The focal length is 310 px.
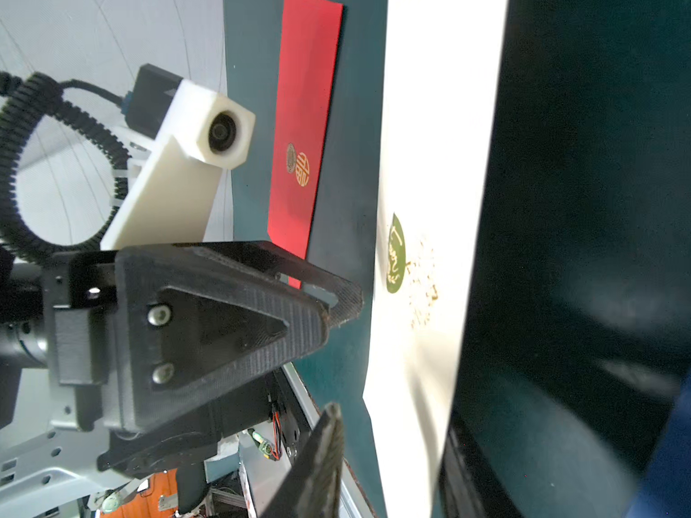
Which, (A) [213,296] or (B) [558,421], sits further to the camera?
(A) [213,296]

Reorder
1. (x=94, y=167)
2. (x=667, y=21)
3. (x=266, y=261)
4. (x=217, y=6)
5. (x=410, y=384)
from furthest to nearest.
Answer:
(x=94, y=167) > (x=217, y=6) > (x=266, y=261) > (x=410, y=384) > (x=667, y=21)

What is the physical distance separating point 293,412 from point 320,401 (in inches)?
2.27

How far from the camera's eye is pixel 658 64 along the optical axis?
0.203 feet

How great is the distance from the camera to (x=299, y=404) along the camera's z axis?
31.2 cm

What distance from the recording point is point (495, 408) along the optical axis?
11.4 cm

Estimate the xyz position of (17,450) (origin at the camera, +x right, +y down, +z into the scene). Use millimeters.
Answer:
(-261, 143, 287)

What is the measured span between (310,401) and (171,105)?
0.803 ft

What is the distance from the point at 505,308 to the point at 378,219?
7.7cm

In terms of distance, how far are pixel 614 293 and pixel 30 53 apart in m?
0.631

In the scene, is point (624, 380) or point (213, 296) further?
point (213, 296)

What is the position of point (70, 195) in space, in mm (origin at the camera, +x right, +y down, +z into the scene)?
(-405, -90, 509)

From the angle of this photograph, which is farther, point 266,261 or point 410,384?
point 266,261

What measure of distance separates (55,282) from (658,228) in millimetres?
182

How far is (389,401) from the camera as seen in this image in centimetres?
14.5

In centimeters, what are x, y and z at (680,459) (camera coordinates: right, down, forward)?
(8.2, 4.6, 6.6)

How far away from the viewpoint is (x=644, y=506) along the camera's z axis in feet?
0.243

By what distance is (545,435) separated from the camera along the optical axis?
3.80 inches

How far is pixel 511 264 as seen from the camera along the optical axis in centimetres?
10.1

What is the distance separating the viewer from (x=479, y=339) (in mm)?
117

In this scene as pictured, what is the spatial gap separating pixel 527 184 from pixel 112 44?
1.867ft

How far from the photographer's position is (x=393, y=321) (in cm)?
13.8

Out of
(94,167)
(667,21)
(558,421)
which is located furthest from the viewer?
(94,167)
